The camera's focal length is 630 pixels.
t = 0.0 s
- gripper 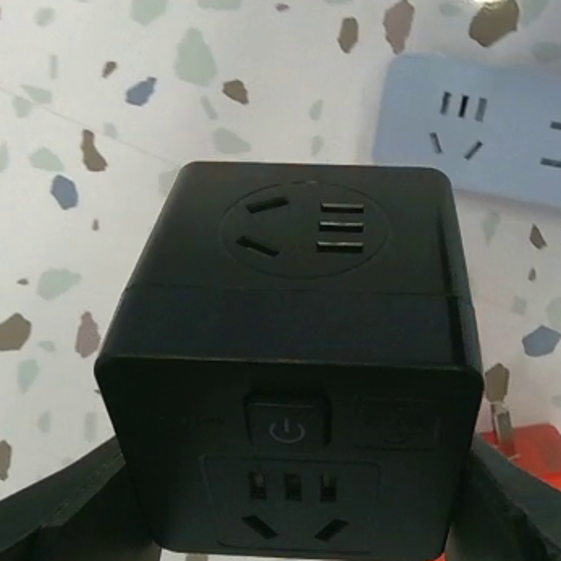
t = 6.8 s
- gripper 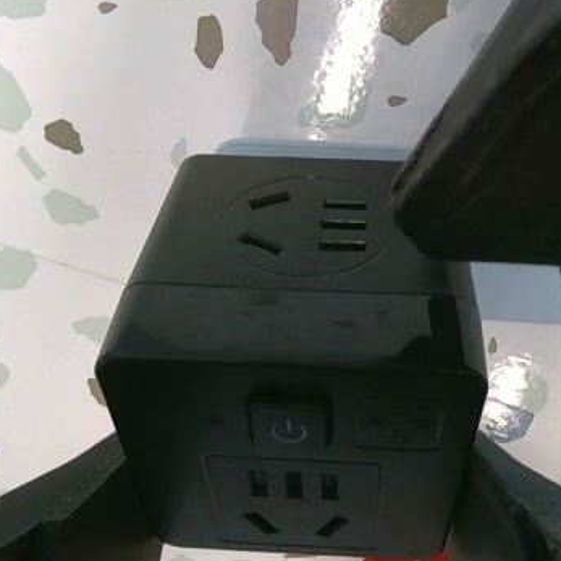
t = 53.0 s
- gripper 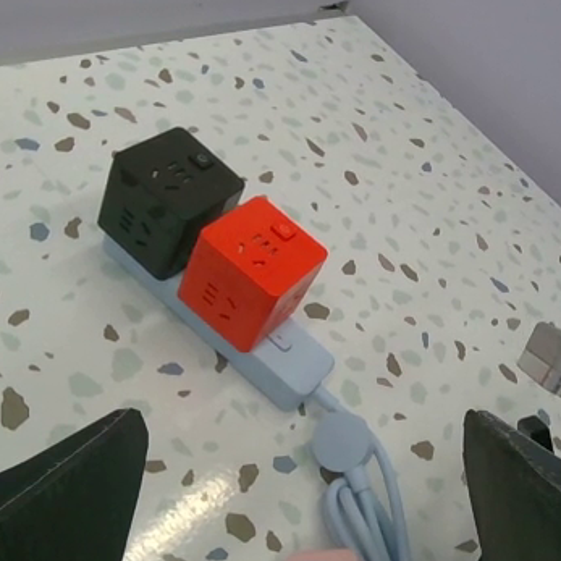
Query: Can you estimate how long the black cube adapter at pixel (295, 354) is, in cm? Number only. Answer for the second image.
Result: 8.0
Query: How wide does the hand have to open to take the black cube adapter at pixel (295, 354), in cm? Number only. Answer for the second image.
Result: 5.6
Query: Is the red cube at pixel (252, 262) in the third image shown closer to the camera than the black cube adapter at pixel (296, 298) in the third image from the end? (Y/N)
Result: N
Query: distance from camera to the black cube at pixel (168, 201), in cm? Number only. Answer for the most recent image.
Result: 35.5
